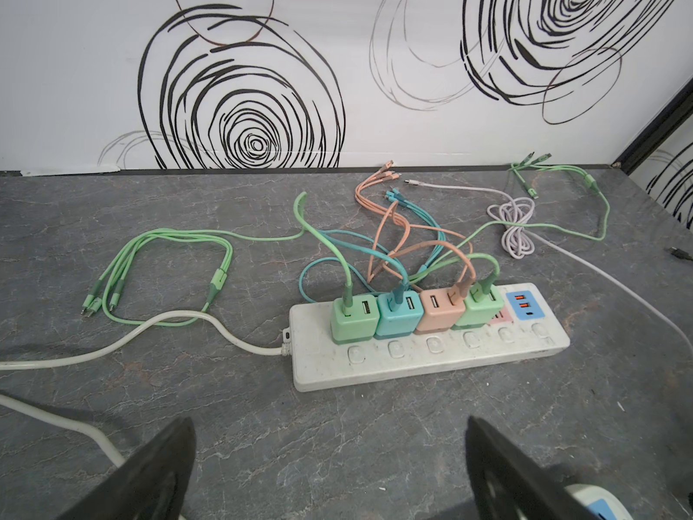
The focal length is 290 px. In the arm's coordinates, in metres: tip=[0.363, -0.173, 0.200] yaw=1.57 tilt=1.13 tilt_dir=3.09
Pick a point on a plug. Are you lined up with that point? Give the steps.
Plug: at (354, 320)
Spot straight below the gripper: (305, 479)
Gap right in the picture: about 0.036 m
Gap up in the picture: about 0.103 m
Picture right, in the arm's axes = (cos(yaw), sin(yaw)) = (cos(1.57), sin(1.57)) = (0.001, 1.000)
Picture up, in the arm's axes = (-sin(yaw), cos(yaw)) = (-1.000, 0.001)
Move = gap right * picture right + gap up * picture up = 0.036 * (0.001, 1.000) + 0.103 * (-1.000, 0.001) = (-0.103, 0.036) m
Goal = tip + move = (0.363, -0.173) + (-0.103, 0.036) = (0.260, -0.137) m
Distance to move = sqrt((-0.103)^2 + 0.036^2) = 0.109 m
Lined up (within 0.02 m)? 0.109 >= 0.02, so no
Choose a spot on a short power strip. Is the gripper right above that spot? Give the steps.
Short power strip: at (328, 365)
Spot straight below the gripper: (305, 479)
Gap right in the picture: about 0.018 m
Gap up in the picture: about 0.082 m
Picture right, in the arm's axes = (cos(yaw), sin(yaw)) = (cos(1.57), sin(1.57)) = (0.001, 1.000)
Picture up, in the arm's axes = (-sin(yaw), cos(yaw)) = (-1.000, 0.001)
Move = gap right * picture right + gap up * picture up = 0.018 * (0.001, 1.000) + 0.082 * (-1.000, 0.001) = (-0.082, 0.018) m
Goal = tip + move = (0.363, -0.173) + (-0.082, 0.018) = (0.281, -0.155) m
Distance to move = sqrt((-0.082)^2 + 0.018^2) = 0.084 m
Lined up (within 0.02 m)? 0.084 >= 0.02, so no
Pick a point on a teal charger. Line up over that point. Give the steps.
Teal charger: at (398, 322)
Spot straight below the gripper: (305, 479)
Gap right in the picture: about 0.078 m
Gap up in the picture: about 0.107 m
Picture right, in the arm's axes = (cos(yaw), sin(yaw)) = (cos(1.57), sin(1.57)) = (0.001, 1.000)
Picture up, in the arm's axes = (-sin(yaw), cos(yaw)) = (-1.000, 0.001)
Move = gap right * picture right + gap up * picture up = 0.078 * (0.001, 1.000) + 0.107 * (-1.000, 0.001) = (-0.107, 0.078) m
Goal = tip + move = (0.363, -0.173) + (-0.107, 0.078) = (0.256, -0.095) m
Distance to move = sqrt((-0.107)^2 + 0.078^2) = 0.132 m
Lined up already (within 0.02 m)? 0.132 >= 0.02, so no
